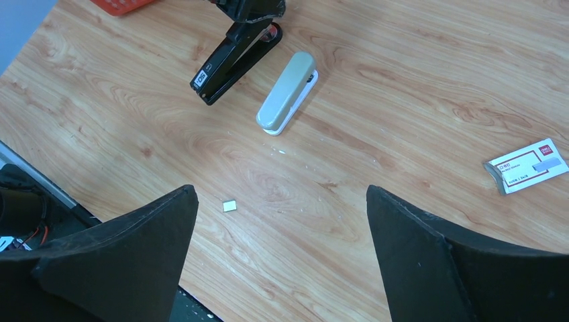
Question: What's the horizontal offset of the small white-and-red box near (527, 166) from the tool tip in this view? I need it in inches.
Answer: Looks like 10.6 in to the right.

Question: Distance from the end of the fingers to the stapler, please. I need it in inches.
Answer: Around 8.5 in to the stapler.

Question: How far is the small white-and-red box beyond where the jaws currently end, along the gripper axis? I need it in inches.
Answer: 4.3 in.

